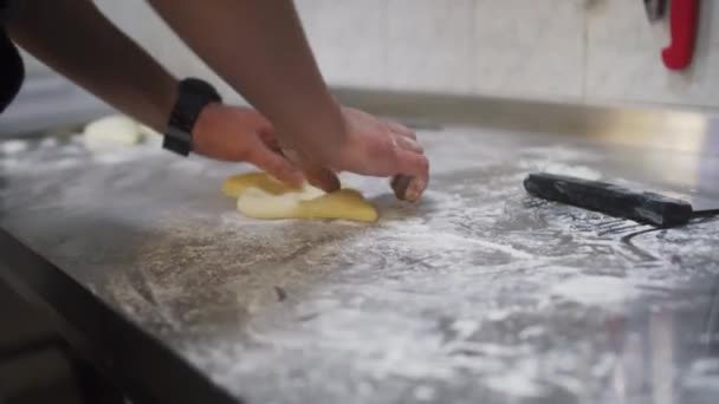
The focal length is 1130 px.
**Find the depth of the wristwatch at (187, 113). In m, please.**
1.10 metres

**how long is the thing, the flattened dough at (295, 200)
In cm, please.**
14 centimetres

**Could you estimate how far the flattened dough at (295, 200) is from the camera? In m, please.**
1.03 metres

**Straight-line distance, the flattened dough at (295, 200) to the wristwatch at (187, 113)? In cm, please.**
15 centimetres

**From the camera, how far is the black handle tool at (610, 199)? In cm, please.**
96 centimetres

